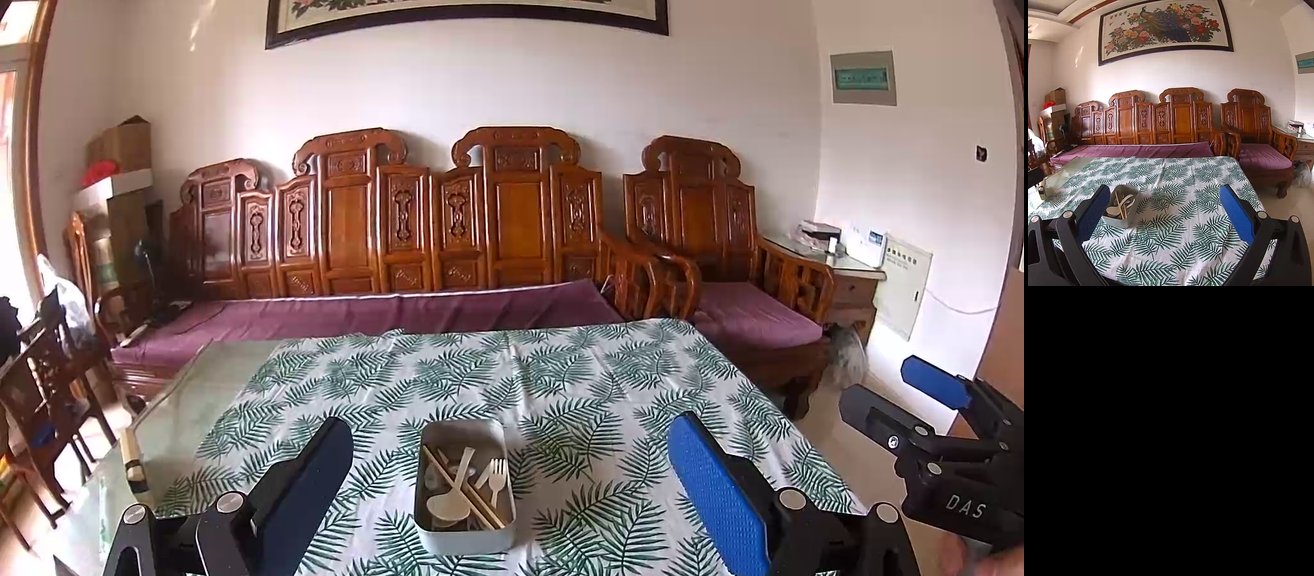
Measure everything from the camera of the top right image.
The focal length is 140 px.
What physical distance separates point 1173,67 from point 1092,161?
1362 mm

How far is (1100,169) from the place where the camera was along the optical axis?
849mm

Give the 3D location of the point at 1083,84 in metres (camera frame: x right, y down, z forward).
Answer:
(-1.367, -0.947, 1.656)

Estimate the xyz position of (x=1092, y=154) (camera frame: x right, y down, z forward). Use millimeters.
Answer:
(-922, 125, 1410)

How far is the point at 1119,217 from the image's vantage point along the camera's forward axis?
0.450 metres

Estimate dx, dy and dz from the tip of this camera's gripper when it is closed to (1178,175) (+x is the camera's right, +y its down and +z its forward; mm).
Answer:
(50, 139, 633)

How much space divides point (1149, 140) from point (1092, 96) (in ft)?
3.728

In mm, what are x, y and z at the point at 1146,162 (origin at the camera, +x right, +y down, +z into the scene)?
(-174, 135, 936)

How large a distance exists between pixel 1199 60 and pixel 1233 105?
67.8cm

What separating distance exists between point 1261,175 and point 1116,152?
146.9cm

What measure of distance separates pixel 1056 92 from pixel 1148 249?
2.475m

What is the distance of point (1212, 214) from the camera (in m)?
0.467

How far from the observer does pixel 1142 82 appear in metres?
1.575

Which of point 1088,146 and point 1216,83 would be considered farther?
point 1088,146

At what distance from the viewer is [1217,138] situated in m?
1.187

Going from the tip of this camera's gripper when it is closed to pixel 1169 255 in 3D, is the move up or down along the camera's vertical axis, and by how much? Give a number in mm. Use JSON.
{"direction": "down", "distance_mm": 301}

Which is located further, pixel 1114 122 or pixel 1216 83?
pixel 1114 122

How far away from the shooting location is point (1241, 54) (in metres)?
1.279

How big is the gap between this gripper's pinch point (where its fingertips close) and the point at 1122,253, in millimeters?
388

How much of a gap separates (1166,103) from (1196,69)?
571mm

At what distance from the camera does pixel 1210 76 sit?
1.447 meters

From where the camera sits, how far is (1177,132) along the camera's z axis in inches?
62.57

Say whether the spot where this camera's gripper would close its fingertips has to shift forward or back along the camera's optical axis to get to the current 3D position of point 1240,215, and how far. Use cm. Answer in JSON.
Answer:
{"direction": "back", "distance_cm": 5.3}

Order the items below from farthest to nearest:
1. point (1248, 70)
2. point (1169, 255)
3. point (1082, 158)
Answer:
point (1248, 70) → point (1082, 158) → point (1169, 255)

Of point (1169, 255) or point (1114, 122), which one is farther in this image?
point (1114, 122)

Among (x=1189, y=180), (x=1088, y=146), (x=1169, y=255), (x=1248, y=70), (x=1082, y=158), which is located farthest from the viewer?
(x=1088, y=146)

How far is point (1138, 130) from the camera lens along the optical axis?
165.3 centimetres
